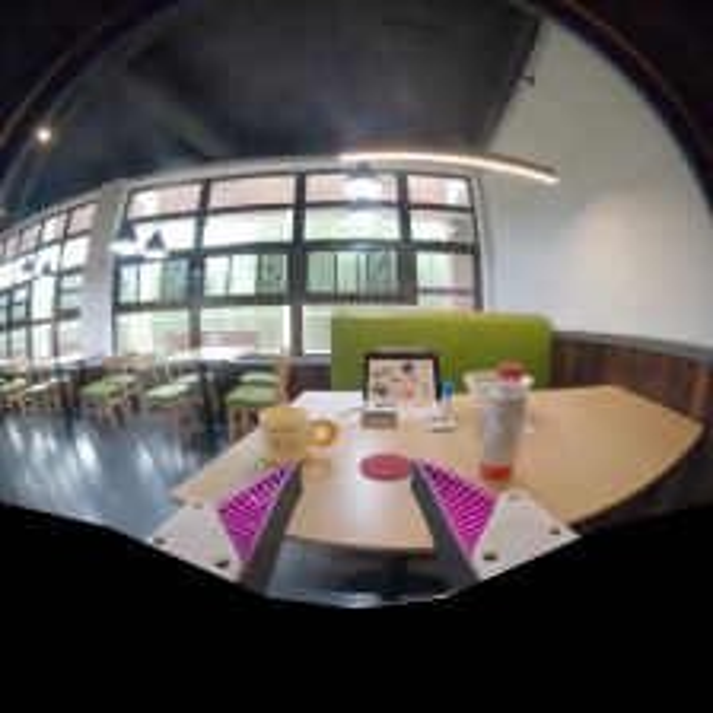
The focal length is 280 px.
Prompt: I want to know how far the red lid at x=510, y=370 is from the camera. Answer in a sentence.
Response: The z-distance from the camera to the red lid at x=510, y=370 is 1.2 feet.

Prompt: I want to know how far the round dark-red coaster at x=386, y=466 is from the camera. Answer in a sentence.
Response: The z-distance from the camera to the round dark-red coaster at x=386, y=466 is 1.5 feet.

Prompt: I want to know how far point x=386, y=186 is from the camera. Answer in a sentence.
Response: The z-distance from the camera to point x=386, y=186 is 10.2 feet.

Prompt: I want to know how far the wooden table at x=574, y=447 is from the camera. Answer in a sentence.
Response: The z-distance from the camera to the wooden table at x=574, y=447 is 1.4 feet.

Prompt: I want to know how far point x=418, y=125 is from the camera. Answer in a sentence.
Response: The z-distance from the camera to point x=418, y=125 is 7.3 feet.

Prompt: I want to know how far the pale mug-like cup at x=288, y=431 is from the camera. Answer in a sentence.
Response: The z-distance from the camera to the pale mug-like cup at x=288, y=431 is 1.5 feet.

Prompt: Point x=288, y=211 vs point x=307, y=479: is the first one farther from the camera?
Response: yes

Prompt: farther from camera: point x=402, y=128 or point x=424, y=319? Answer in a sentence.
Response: Checking point x=402, y=128 against point x=424, y=319, the farther from the camera turns out to be point x=402, y=128.

